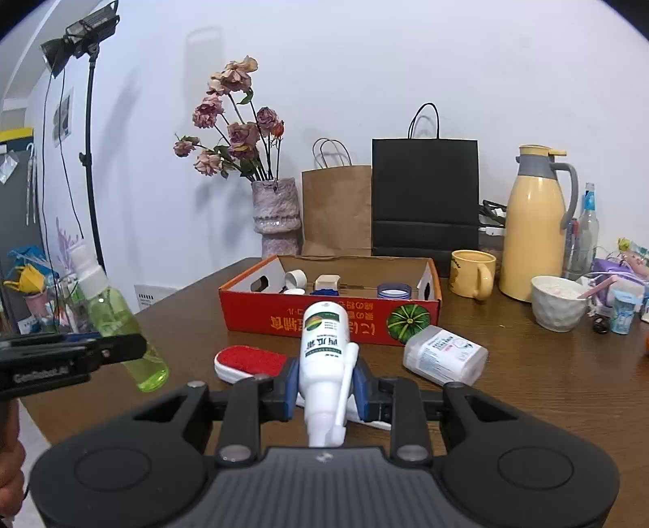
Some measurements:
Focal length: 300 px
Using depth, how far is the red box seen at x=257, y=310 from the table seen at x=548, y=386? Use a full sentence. Between the red box seen at x=257, y=310 and the table seen at x=548, y=386, the distance is 42 centimetres.
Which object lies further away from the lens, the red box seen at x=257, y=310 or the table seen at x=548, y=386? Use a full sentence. Comparing the table seen at x=548, y=386 and the red box seen at x=257, y=310, the more distant object is the red box.
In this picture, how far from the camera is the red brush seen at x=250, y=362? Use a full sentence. By my estimate, the red brush seen at x=250, y=362 is 34 centimetres from the camera.
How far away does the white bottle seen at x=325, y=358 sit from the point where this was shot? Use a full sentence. The depth at the white bottle seen at x=325, y=358 is 13 centimetres.
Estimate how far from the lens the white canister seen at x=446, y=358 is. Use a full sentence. Looking through the camera, the white canister seen at x=446, y=358 is about 30 centimetres away.
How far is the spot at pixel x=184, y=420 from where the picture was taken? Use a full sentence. In this image, the depth of the spot at pixel x=184, y=420 is roughly 7 centimetres.
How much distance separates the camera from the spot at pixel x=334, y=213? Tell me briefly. The depth of the spot at pixel x=334, y=213 is 78 centimetres.
